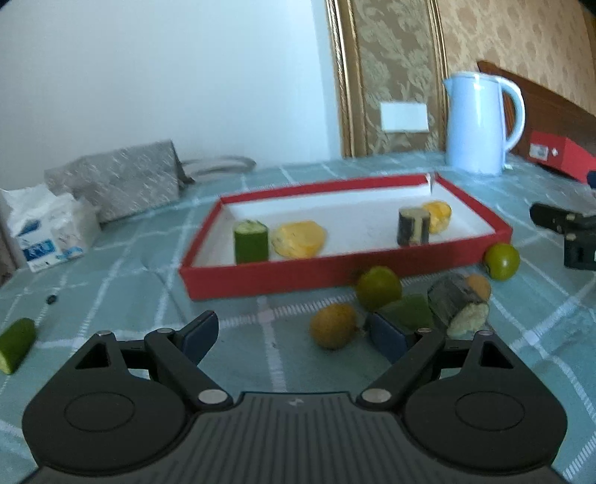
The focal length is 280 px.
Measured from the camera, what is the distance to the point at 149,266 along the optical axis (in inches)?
11.42

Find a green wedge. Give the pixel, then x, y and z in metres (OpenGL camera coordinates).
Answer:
(408, 311), at (0.069, -0.039, -0.158)

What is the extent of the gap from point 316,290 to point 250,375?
0.10m

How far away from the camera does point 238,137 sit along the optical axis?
0.74 metres

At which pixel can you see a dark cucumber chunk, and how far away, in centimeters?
[458, 303], 15.4 centimeters

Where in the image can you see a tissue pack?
(48, 231)

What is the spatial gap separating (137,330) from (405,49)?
924 millimetres

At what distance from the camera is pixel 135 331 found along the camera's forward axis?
199 mm

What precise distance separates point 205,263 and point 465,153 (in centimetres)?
57.8

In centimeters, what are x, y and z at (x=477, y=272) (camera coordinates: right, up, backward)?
(17.0, -2.3, -22.1)

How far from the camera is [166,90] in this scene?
2.065ft

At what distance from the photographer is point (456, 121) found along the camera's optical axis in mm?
512

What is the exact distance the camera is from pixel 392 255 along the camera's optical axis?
8.41 inches

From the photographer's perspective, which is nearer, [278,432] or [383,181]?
[278,432]

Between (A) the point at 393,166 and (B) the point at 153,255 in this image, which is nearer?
(B) the point at 153,255

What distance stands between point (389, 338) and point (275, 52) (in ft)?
2.67

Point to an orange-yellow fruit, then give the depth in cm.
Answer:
(332, 326), 16.7 cm

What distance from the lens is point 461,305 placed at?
0.15 metres

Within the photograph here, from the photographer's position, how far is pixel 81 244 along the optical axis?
33.7 centimetres

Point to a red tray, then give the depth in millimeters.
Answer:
(335, 274), 221 millimeters

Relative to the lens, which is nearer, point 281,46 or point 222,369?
point 222,369

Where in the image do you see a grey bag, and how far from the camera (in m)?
(123,182), 0.439 m

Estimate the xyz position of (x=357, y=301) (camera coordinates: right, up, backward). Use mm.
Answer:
(48, -42, -213)
